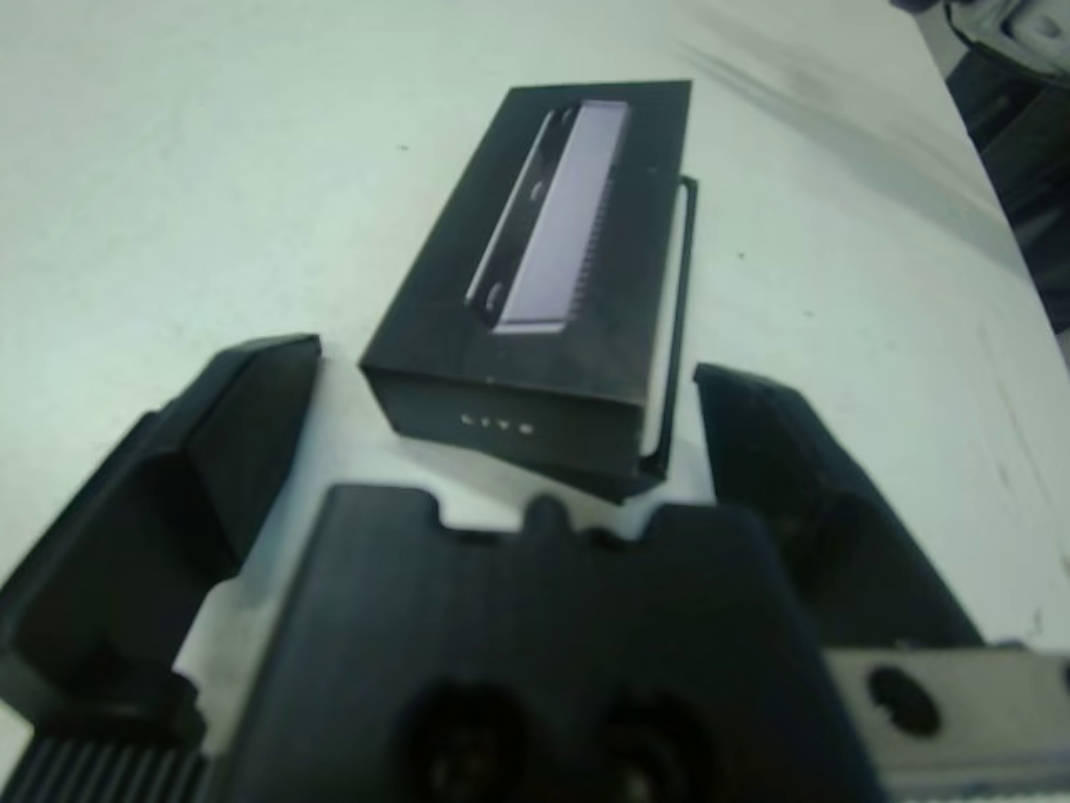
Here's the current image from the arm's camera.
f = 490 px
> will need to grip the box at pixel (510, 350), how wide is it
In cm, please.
5.5
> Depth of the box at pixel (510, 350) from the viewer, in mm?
96
